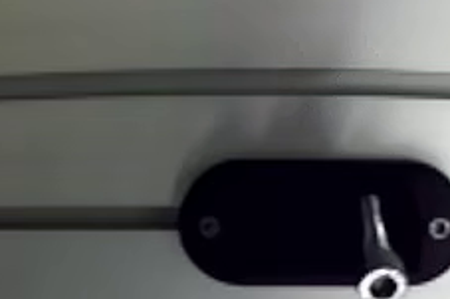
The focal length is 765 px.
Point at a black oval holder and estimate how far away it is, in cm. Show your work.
Position in the image: (258, 224)
Opposite edges: (323, 159), (323, 286)
Size in the image = 286 − 159 = 127 px
Actual size ≈ 4.4 cm
Distance from the camera = focal length × actual size ÷ size in the image = 765 × 4.4 ÷ 127 = 26.5 cm
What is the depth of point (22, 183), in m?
0.275
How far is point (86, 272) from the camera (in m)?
0.287
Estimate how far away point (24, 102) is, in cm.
26.6
